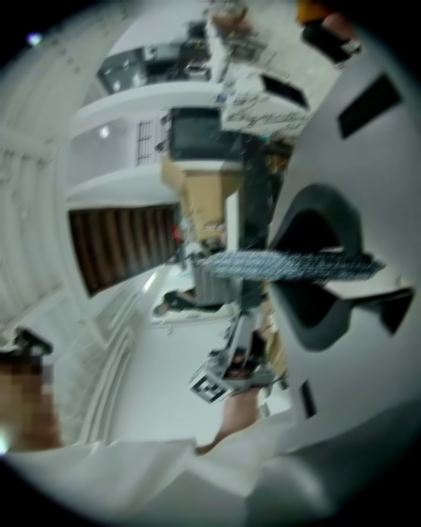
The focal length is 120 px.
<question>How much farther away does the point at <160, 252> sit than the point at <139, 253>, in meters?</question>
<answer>roughly 0.48m</answer>
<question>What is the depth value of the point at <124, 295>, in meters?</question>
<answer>roughly 2.44m</answer>
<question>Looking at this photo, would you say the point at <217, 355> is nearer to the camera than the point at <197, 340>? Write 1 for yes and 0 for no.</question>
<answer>1</answer>
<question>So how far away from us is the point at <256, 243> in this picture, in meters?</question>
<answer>roughly 0.64m</answer>
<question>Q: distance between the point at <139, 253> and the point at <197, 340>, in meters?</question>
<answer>roughly 2.13m</answer>
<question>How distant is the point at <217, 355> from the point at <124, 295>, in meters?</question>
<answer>roughly 2.97m</answer>
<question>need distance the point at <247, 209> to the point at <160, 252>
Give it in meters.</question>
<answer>roughly 2.57m</answer>
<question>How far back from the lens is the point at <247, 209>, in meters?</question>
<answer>roughly 0.58m</answer>
